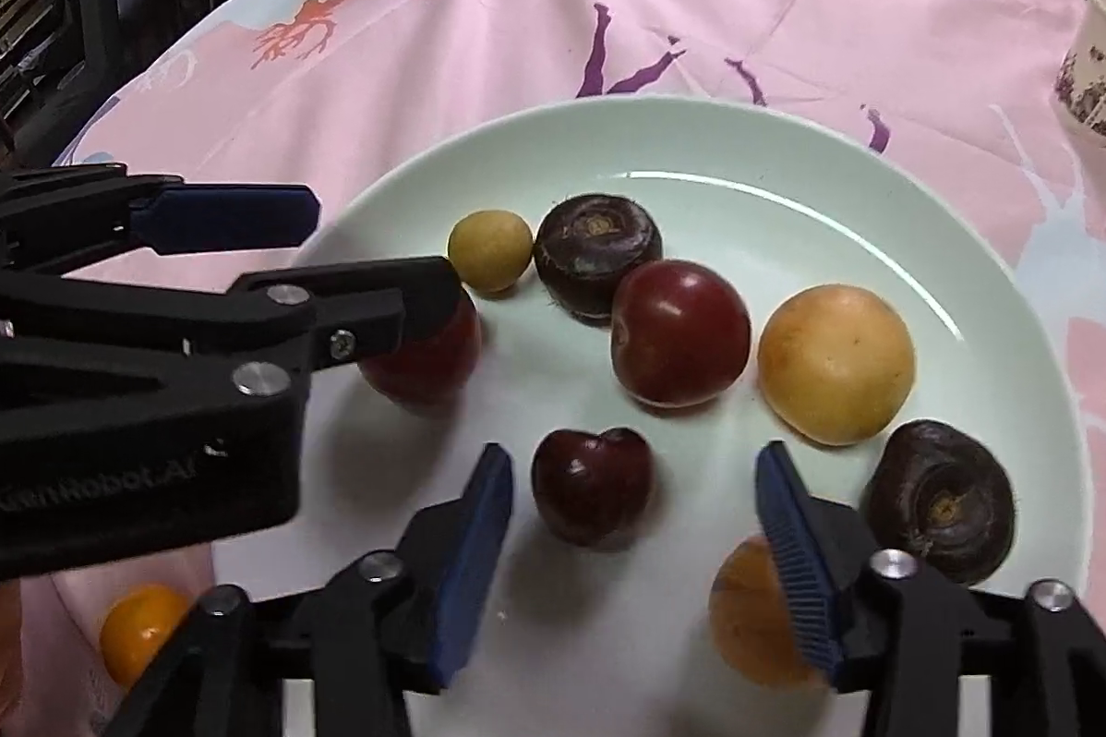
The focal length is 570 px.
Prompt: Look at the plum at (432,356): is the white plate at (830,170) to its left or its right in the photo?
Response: right

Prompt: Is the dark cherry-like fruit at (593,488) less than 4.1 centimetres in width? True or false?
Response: true

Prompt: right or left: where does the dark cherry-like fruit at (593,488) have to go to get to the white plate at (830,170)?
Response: right

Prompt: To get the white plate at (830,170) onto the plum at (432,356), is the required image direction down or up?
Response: down

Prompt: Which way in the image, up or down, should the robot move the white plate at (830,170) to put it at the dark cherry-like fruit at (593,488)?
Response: down

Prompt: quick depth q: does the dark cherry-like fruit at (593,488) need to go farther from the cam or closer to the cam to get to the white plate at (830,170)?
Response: farther

